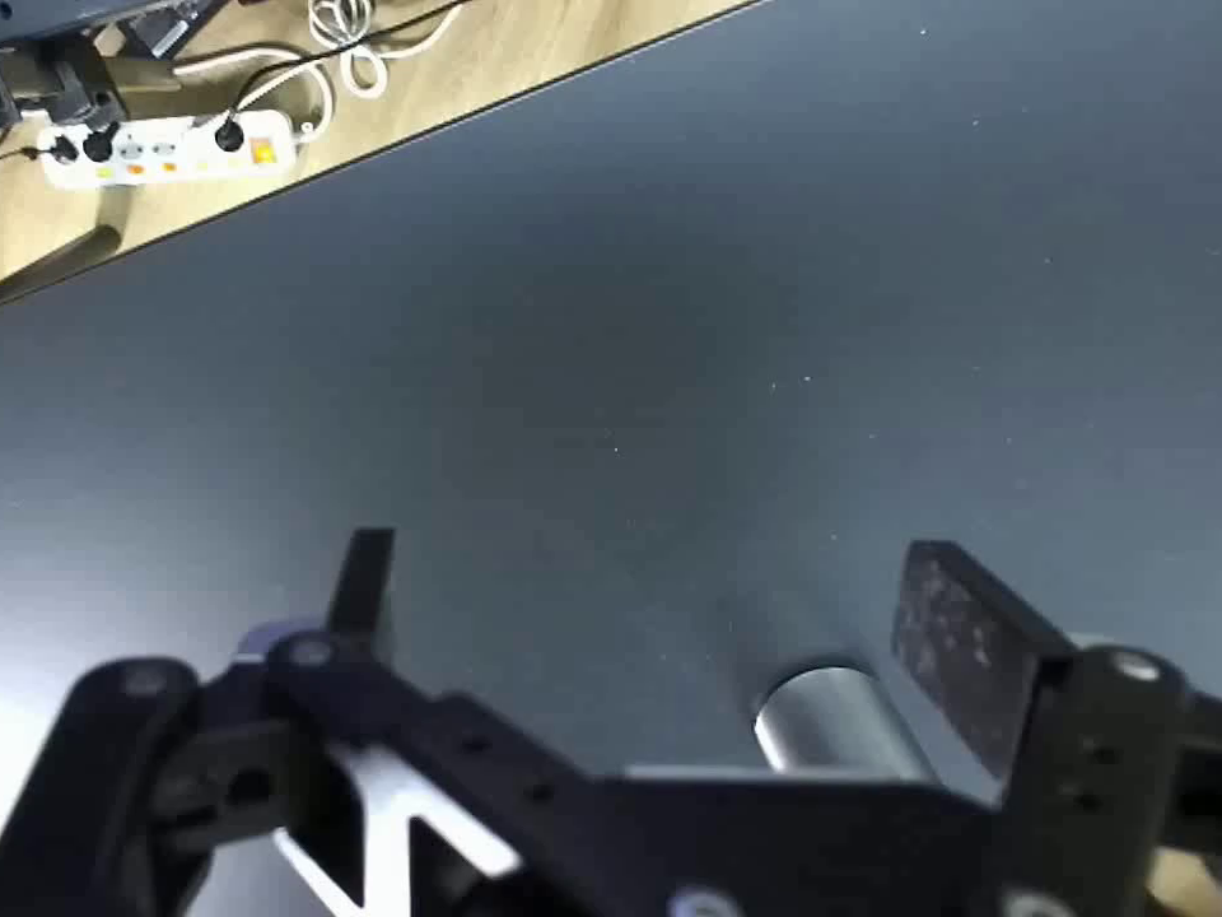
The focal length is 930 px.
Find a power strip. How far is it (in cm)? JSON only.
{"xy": [163, 150], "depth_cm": 114.6}
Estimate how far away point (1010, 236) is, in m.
0.53
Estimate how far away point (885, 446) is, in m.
0.58
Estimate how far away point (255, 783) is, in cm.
11.5
